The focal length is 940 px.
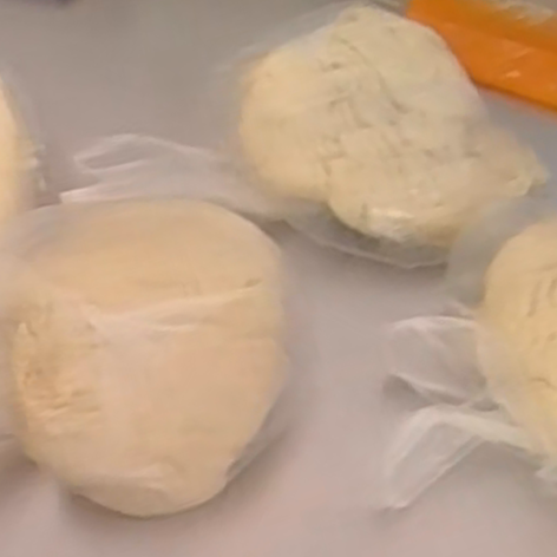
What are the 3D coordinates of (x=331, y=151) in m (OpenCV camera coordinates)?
(0.037, -0.088, 0.650)

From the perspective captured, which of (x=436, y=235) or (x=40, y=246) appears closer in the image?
(x=40, y=246)

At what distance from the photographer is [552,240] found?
1.900 ft

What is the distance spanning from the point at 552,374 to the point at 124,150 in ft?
1.139

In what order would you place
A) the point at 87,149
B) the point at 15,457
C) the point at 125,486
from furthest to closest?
1. the point at 87,149
2. the point at 15,457
3. the point at 125,486

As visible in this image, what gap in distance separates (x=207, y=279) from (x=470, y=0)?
40.2 cm

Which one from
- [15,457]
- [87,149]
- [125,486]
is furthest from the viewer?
[87,149]

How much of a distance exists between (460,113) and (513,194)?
76 mm

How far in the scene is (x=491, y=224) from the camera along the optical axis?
616mm

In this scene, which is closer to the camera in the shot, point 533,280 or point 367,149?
point 533,280

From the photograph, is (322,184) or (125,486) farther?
(322,184)

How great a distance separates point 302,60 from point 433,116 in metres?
0.107

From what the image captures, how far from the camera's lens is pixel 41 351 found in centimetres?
52.8

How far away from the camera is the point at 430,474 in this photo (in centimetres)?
55.7

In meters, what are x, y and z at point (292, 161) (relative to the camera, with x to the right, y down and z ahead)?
(0.010, -0.082, 0.656)

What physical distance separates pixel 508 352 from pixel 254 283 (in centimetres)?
15.1

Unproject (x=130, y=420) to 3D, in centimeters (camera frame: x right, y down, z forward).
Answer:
(-8.0, 7.6, 52.3)

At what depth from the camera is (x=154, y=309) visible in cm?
53.4

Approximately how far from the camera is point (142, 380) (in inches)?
20.68

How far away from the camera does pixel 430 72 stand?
2.265 ft

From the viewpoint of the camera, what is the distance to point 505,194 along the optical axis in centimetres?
63.3

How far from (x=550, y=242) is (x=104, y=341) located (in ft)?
0.904

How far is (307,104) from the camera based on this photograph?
2.187 feet
